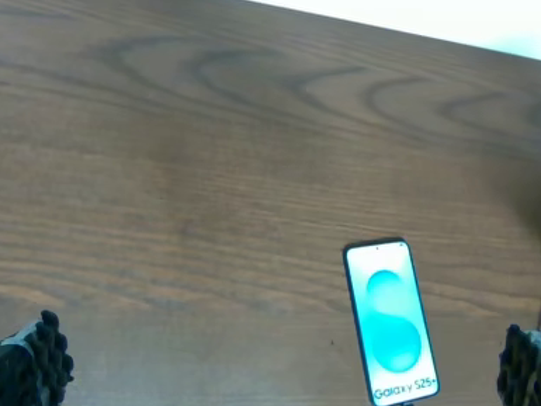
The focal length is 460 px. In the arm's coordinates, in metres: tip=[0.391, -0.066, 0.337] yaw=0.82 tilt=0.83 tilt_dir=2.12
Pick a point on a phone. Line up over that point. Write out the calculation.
Phone: at (392, 321)
Going straight down, the gripper lands at: (175, 351)
Gap right in the image ≈ 0.213 m
Gap up in the image ≈ 0.032 m
Image right, in the arm's axes = (cos(yaw), sin(yaw)) = (cos(0.82), sin(0.82)) = (0.682, 0.731)
Image up, in the arm's axes = (-sin(yaw), cos(yaw)) = (-0.731, 0.682)
Move = gap right × image right + gap up × image up = 0.213 × (0.682, 0.731) + 0.032 × (-0.731, 0.682) = (0.122, 0.178) m
Goal = tip + move = (0.391, -0.066) + (0.122, 0.178) = (0.513, 0.112) m
Distance to move = √(0.122² + 0.178²) = 0.216 m
Lined up to begin with (within 0.02 m)? 0.216 ≥ 0.02, so no
